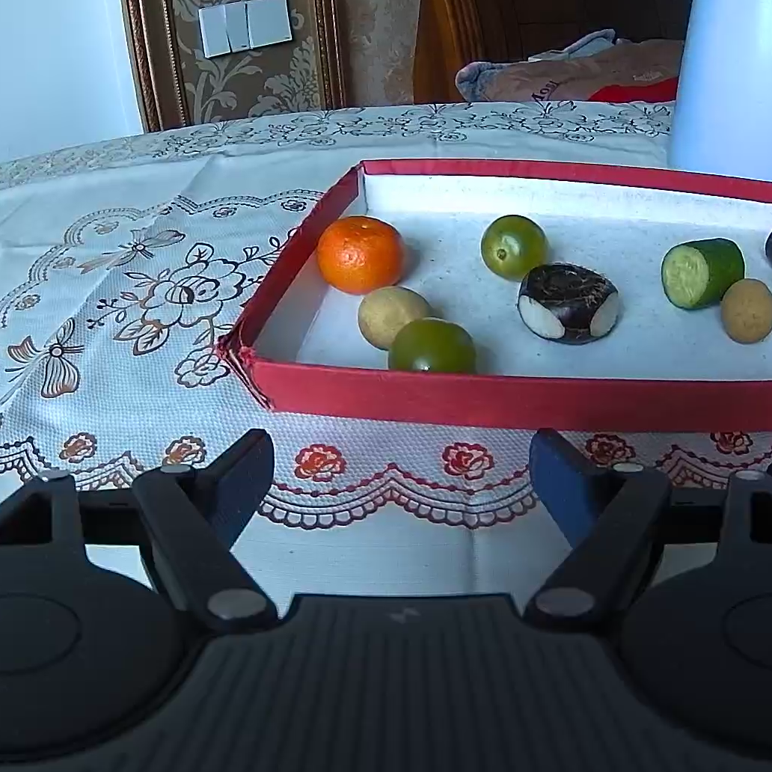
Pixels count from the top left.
- Scanning the photo from right to left, which object comes up first: the dark cut chunk or the tan round fruit @ [392, 316]?
- The dark cut chunk
- If the camera were pointing due south, would the dark cut chunk be east or west of the tan round fruit @ [392, 316]?
- West
